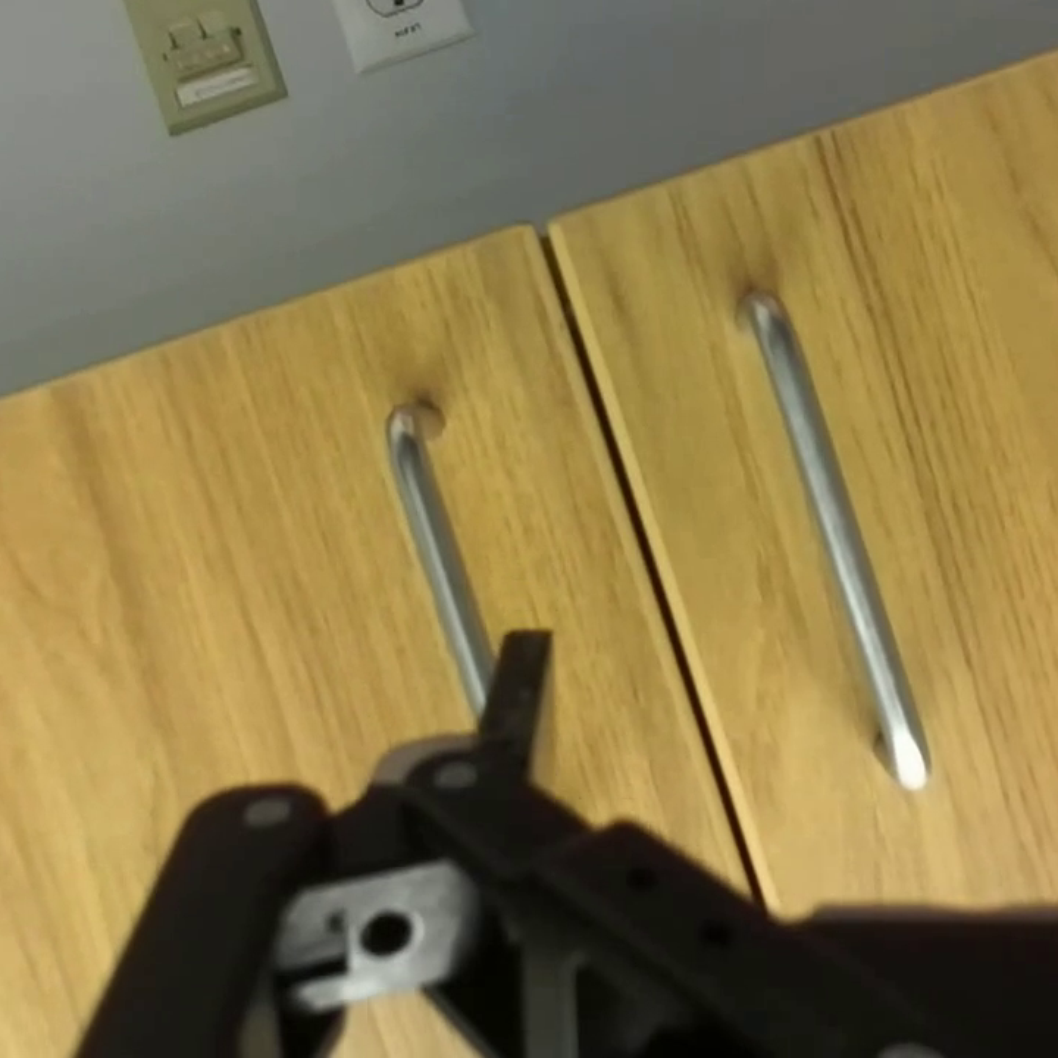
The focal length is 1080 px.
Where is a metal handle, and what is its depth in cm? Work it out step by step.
Position in the image: (902, 739)
Endpoints: (761, 293), (916, 789)
Span in pixels = sqrt((916 - 761)**2 + (789 - 293)**2) = 520 px
True span ~ 10.8 cm
Depth = focal length * true span / span in pixels = 1080 * 10.8 / 520 = 22.4 cm
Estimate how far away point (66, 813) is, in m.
0.261
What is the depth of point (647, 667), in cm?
25.5
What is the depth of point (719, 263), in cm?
24.8
